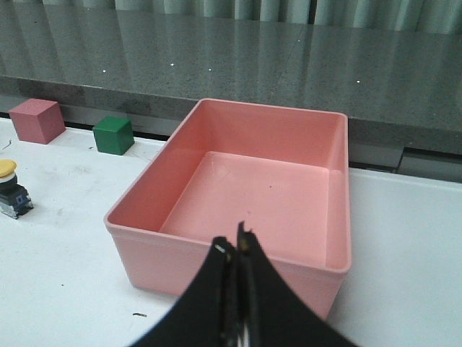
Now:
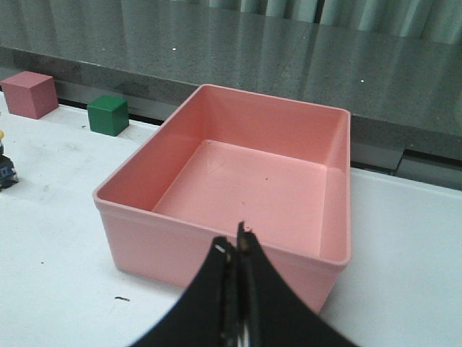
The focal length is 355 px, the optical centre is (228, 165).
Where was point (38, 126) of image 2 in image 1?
[48, 151]
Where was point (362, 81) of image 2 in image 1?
[358, 81]
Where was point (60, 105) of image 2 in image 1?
[67, 128]
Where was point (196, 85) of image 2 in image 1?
[196, 100]
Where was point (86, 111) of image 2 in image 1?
[92, 133]
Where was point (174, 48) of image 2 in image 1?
[172, 64]
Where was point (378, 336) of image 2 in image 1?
[386, 335]
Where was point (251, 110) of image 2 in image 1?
[251, 121]
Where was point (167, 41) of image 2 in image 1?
[165, 57]
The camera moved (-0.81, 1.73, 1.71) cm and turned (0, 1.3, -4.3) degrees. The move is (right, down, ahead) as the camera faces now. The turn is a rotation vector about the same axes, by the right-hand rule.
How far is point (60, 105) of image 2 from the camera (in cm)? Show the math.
In image 1: (67, 128)
Lens distortion: small
With the camera's turn undone = (67, 128) rotated by (0, -1.3, 4.3) degrees = (60, 115)
Disparity in y = 115 - 105 = 10 px
Pixels from centre = 115 - 165 = -50 px
Depth = (focal length * move down - pixels from centre * move ahead) / disparity = (355 * 1.73 - (-50) * 1.71) / 10 = (614.15 - (-85.5)) / 10 = 699.65 / 10 = 70.0 cm
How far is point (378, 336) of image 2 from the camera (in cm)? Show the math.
In image 1: (386, 335)
Lens distortion: small
With the camera's turn undone = (386, 335) rotated by (0, -1.3, 4.3) degrees = (363, 344)
Disparity in x = 363 - 378 = -15 px
Pixels from centre = 363 - 228 = 135 px
Depth = (focal length * move right - pixels from centre * move ahead) / disparity = (355 * (-0.81) - 135 * 1.71) / (-15) = (-287.55 - 230.85) / (-15) = -518.4 / (-15) = 34.6 cm
